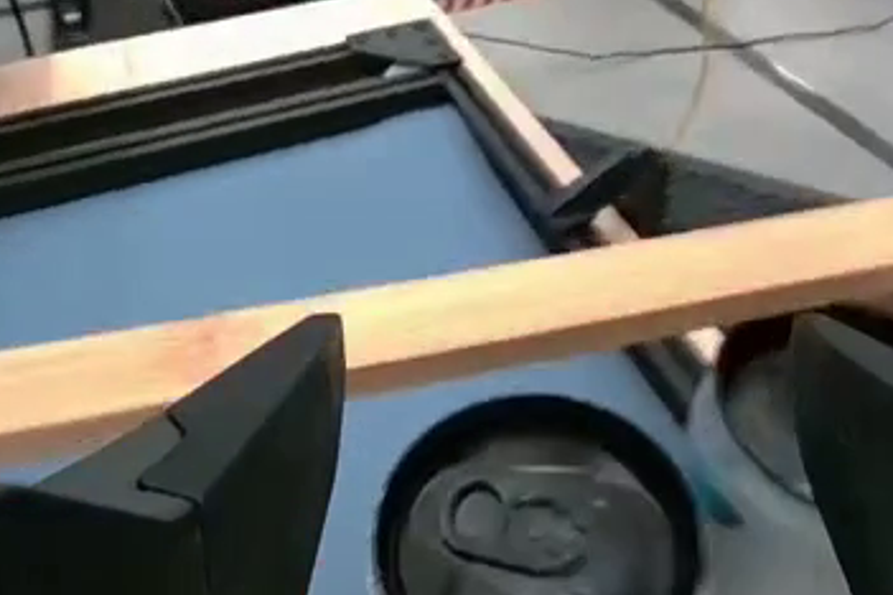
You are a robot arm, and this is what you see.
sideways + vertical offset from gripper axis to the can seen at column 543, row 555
left by 0.1 inches / down by 1.6 inches
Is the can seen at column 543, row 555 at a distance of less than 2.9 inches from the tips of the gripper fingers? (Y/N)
Y
